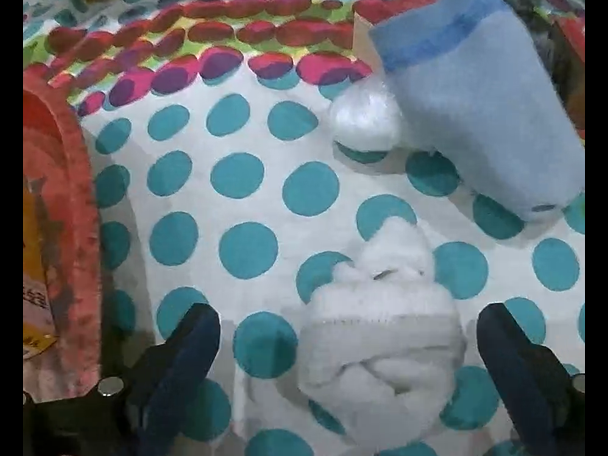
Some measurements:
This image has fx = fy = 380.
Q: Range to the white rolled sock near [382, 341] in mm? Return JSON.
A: {"estimate_mm": 99}
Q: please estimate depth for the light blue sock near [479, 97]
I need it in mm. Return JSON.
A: {"estimate_mm": 112}
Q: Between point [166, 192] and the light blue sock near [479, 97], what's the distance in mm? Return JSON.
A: {"estimate_mm": 138}
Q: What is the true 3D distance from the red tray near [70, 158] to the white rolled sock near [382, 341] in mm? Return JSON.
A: {"estimate_mm": 137}
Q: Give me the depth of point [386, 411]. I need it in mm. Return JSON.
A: {"estimate_mm": 93}
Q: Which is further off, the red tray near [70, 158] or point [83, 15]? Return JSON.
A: {"estimate": "point [83, 15]"}
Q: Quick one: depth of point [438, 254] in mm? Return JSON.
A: {"estimate_mm": 142}
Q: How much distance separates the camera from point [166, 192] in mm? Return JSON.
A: {"estimate_mm": 166}
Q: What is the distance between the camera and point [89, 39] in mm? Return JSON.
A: {"estimate_mm": 231}
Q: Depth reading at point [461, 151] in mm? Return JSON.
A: {"estimate_mm": 121}
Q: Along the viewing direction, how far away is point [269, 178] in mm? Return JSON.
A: {"estimate_mm": 164}
